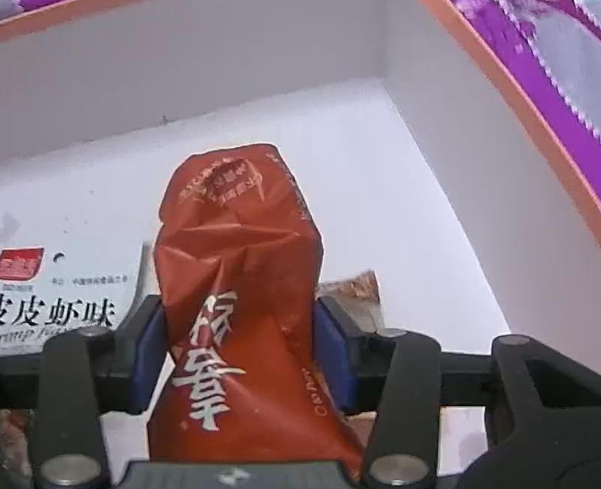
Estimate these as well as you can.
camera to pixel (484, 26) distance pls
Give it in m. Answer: 0.401
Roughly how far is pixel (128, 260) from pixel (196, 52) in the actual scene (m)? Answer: 0.139
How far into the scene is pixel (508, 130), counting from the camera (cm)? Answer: 23.8
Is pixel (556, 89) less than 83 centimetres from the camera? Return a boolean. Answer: True
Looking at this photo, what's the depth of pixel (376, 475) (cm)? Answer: 6.2
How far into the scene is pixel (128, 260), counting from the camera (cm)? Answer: 32.4
